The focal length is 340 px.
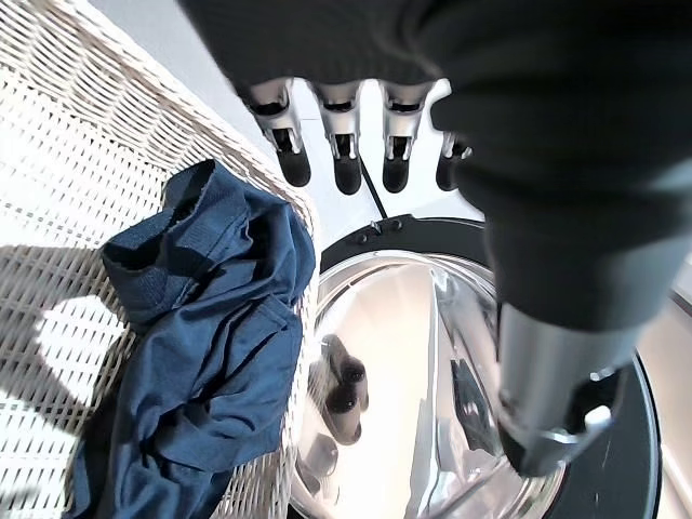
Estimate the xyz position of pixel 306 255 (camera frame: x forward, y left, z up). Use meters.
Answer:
(0.328, 0.046, 0.022)

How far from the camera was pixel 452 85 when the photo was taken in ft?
0.198

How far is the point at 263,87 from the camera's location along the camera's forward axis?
108 millimetres

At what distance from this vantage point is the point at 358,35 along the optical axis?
6.6 centimetres

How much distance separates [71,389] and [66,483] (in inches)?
2.21

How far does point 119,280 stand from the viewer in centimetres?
23.0

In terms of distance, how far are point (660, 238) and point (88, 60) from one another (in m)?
0.319

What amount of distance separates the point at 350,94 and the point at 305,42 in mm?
66

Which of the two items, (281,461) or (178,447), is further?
(281,461)

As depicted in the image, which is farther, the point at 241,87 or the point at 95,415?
the point at 95,415

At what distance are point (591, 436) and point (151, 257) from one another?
0.886ft

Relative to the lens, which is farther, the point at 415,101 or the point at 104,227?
the point at 104,227

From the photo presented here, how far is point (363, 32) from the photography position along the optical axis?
2.57 inches

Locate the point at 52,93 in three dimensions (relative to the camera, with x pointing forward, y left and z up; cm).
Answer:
(23.1, 20.6, 12.6)

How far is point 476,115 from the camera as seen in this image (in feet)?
0.189

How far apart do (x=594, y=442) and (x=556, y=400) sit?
276 mm

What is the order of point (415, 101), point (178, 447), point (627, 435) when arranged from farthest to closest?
point (627, 435) → point (178, 447) → point (415, 101)

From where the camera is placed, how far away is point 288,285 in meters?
0.295

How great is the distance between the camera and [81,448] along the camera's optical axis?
0.704 feet

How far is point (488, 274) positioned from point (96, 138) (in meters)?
0.391

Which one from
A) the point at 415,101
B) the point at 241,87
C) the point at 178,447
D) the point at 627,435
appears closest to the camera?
the point at 241,87

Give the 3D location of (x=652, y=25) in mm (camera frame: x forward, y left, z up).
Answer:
(42, -37, 32)

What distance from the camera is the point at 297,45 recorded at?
72 millimetres
